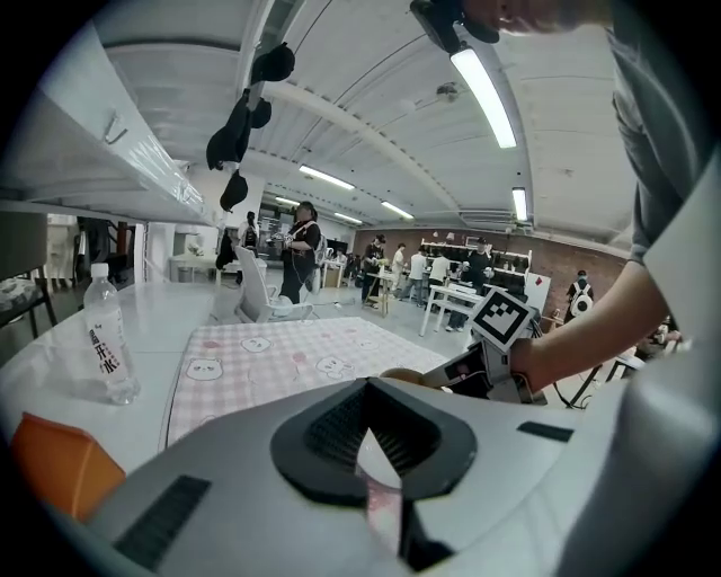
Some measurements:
The spot at pixel [521, 272] is at a depth of 2.9 metres.
Between the spot at pixel [278, 180] and the spot at pixel [426, 165], the one closer to the camera is the spot at pixel [426, 165].
The spot at pixel [408, 307] has a depth from the camera of 4.1 metres.
The z-distance from the camera to the spot at pixel [506, 184] is 2.1 metres.
The spot at pixel [495, 281] has a depth from the camera of 3.3 metres.
The range from the camera to the spot at pixel [401, 320] is 3.0 metres.
As the crow flies, the spot at pixel [521, 272] to the spot at pixel [278, 180] is 6.4 metres.
